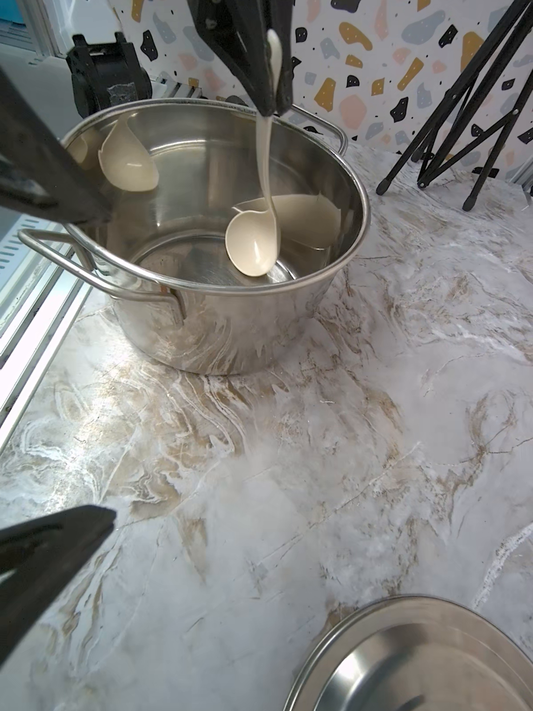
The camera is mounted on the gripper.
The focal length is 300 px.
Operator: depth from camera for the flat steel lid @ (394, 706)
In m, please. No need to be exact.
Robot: roughly 0.23 m
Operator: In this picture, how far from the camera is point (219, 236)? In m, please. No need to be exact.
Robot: roughly 0.44 m
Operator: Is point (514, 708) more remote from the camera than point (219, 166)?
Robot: no
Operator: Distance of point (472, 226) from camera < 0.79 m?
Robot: yes
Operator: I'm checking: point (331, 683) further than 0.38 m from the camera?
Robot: no
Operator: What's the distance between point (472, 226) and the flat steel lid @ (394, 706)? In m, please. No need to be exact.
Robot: roughly 0.72 m
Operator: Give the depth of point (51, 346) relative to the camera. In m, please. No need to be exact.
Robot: roughly 0.35 m
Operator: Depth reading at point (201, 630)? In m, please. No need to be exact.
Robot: roughly 0.25 m
